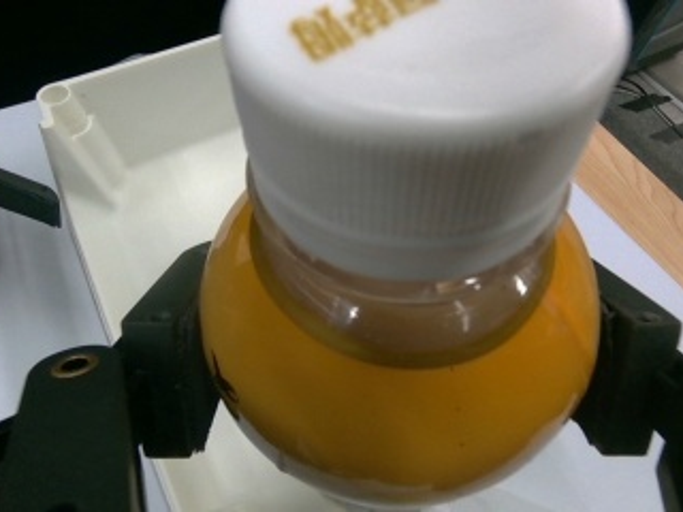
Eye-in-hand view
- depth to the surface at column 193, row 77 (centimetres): 32.0
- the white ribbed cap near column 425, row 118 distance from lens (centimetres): 3.9
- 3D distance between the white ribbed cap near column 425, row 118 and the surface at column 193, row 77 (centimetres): 32.1
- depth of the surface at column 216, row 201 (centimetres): 34.1
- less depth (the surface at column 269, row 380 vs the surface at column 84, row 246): surface at column 269, row 380
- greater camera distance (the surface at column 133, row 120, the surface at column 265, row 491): surface at column 133, row 120
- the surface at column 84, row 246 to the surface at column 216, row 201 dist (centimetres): 9.2
